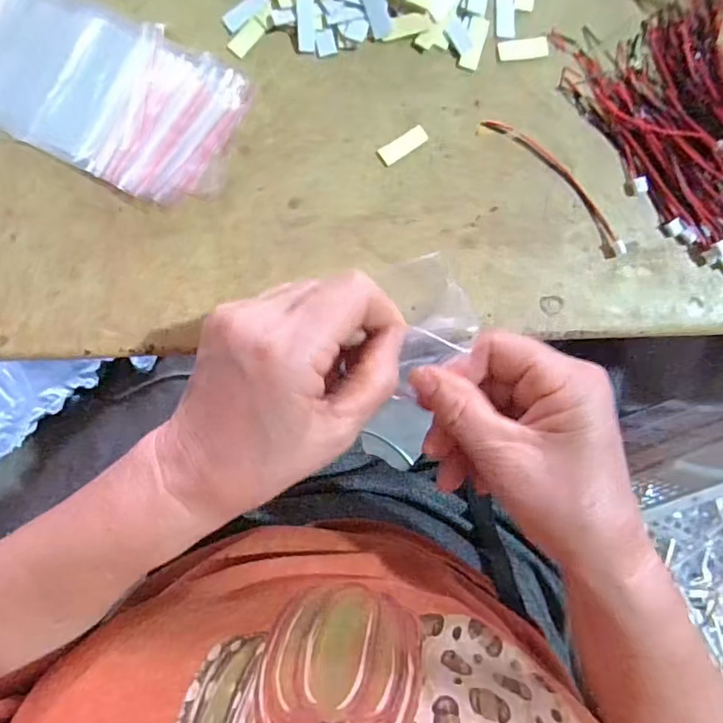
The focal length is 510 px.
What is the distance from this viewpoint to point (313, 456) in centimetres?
21.5

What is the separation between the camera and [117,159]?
0.885 feet

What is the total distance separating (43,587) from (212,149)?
0.757 feet

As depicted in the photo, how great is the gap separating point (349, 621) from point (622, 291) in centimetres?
23.2

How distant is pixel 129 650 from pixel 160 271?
0.185 m

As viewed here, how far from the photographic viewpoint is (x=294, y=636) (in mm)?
245

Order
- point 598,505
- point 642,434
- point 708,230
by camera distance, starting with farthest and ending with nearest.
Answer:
point 642,434 > point 708,230 > point 598,505

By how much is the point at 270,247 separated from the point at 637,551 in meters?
0.228

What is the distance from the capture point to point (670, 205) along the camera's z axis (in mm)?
286

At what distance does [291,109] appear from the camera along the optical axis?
0.283 meters

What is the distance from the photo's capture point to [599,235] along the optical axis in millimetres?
285

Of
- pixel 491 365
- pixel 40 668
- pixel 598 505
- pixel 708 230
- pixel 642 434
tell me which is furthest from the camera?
pixel 642 434

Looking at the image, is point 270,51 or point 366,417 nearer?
point 366,417

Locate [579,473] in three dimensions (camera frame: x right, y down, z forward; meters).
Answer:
(0.087, 0.044, 0.203)

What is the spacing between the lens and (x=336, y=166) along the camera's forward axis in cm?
28.3

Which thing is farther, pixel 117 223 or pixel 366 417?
pixel 117 223

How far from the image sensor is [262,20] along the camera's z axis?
278 millimetres

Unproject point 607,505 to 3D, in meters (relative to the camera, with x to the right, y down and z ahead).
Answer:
(0.099, 0.058, 0.206)

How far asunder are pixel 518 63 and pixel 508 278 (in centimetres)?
12.2

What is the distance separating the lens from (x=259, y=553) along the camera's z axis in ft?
1.061

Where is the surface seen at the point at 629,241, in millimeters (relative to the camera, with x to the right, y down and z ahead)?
(151, -68, 288)

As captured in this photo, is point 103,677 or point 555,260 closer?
point 103,677

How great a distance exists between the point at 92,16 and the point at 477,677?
39.8cm
